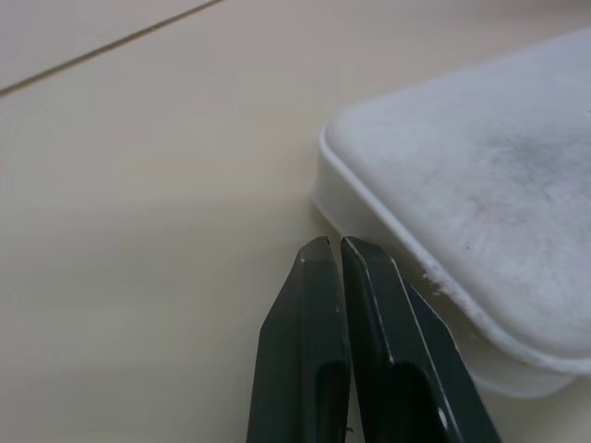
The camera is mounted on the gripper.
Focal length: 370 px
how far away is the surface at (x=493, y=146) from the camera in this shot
Depth: 9.7 cm.
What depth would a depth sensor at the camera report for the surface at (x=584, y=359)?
I'd estimate 6.6 cm.
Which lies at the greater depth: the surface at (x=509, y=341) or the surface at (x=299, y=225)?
The surface at (x=299, y=225), I'd say.
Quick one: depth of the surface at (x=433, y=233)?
Close to 7.8 cm.
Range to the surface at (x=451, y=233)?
Approximately 7.7 cm.
